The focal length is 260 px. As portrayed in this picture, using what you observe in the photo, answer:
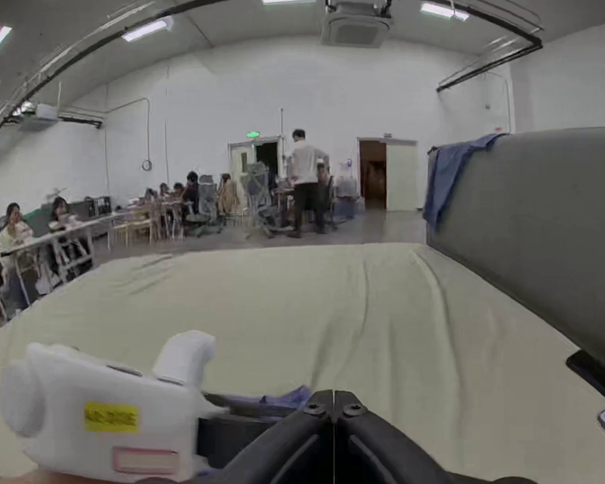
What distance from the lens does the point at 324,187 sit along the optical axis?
4.212m

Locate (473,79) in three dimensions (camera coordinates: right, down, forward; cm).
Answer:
(495.1, -525.4, 589.7)

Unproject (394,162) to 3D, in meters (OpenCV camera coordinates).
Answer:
(2.484, -2.258, 6.775)

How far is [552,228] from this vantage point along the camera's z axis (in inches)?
17.08

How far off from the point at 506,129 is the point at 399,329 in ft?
26.279

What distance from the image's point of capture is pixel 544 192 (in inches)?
18.12

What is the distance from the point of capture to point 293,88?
6.430 meters

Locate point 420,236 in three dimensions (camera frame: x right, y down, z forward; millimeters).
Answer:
(1954, -133, 4065)

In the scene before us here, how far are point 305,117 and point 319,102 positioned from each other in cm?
56.7

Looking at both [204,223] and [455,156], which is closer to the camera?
[455,156]

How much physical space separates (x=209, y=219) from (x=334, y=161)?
375.7cm

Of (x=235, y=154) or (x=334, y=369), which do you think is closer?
(x=334, y=369)

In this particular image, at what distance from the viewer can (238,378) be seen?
0.419 metres

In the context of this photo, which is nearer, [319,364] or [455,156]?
[319,364]

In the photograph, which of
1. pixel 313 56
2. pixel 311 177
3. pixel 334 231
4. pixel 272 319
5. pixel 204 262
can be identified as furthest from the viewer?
pixel 313 56

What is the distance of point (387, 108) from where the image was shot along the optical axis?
6420mm

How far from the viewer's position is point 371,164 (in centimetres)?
687.4

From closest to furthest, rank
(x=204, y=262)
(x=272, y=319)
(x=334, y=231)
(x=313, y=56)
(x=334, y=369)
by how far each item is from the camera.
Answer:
(x=334, y=369) < (x=272, y=319) < (x=204, y=262) < (x=334, y=231) < (x=313, y=56)

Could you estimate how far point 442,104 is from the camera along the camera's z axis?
6233 millimetres

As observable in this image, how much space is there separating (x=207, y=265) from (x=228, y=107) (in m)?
6.912

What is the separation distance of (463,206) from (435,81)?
7.639 meters

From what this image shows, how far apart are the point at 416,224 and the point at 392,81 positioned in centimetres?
432.9

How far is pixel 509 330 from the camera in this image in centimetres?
44.8
